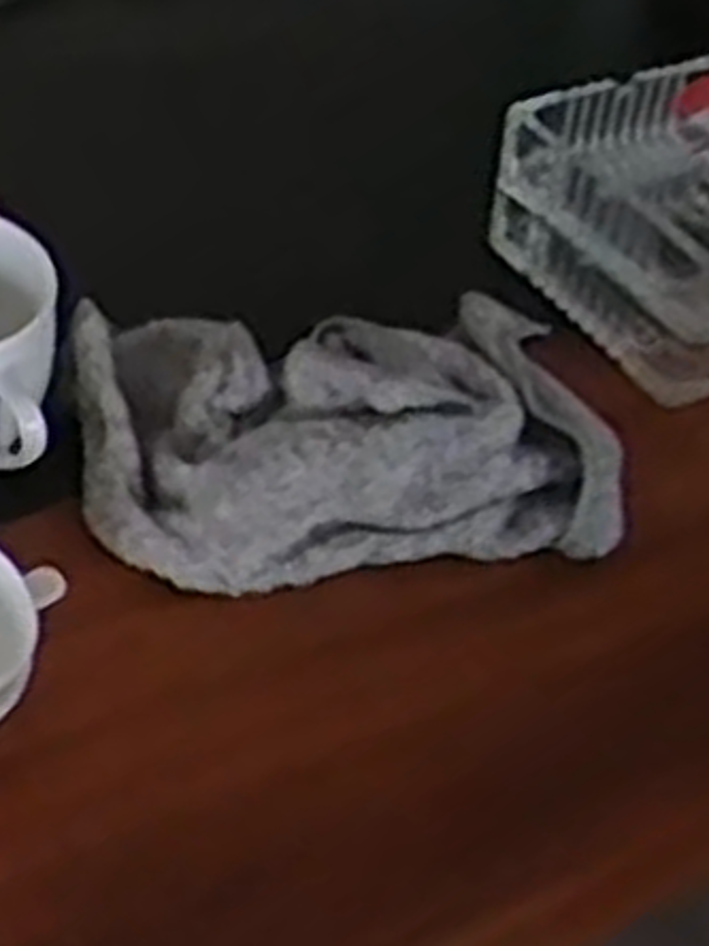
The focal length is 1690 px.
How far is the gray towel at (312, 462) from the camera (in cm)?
56.8
